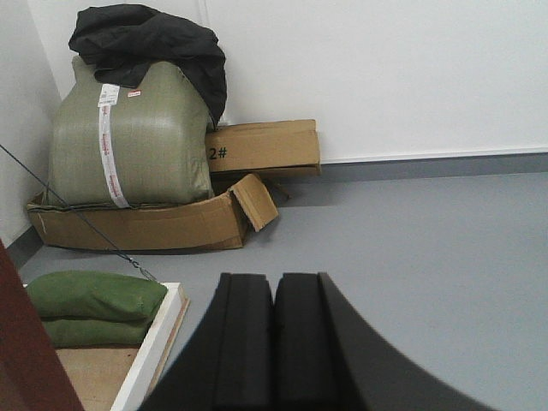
Question: Could you estimate how far the spot at pixel x=326, y=140 is from the camera?
Answer: 2.05 m

Question: In this image, which is closer: the spot at pixel x=87, y=50 or the spot at pixel x=241, y=80?
Answer: the spot at pixel x=87, y=50

Question: Does the gap between the lens and the spot at pixel x=426, y=269 exceed 0.65 m?
Answer: yes

Question: which is nearer, the spot at pixel x=263, y=285 or the spot at pixel x=334, y=92
Answer: the spot at pixel x=263, y=285

